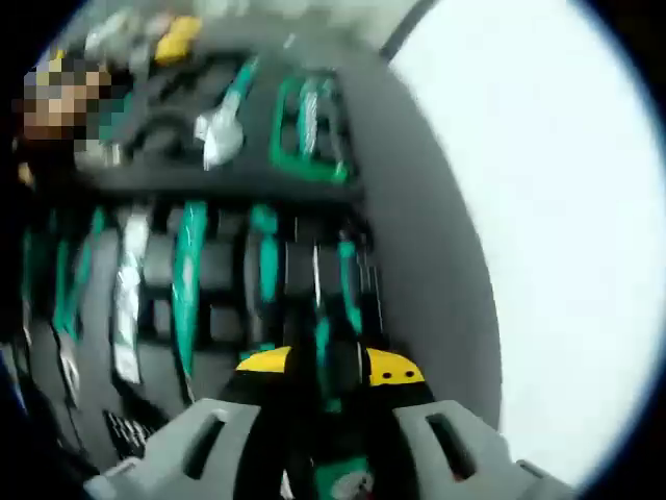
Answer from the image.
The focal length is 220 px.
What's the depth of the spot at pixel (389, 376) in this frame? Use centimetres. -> 8.0 cm.
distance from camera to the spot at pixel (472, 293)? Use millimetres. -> 236 mm.
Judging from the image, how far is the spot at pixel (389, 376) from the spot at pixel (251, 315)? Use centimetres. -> 8.5 cm.
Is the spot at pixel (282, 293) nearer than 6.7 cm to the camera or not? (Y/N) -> N.
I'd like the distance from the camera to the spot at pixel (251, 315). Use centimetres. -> 12.2 cm.
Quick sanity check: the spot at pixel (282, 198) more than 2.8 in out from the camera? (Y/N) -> Y.
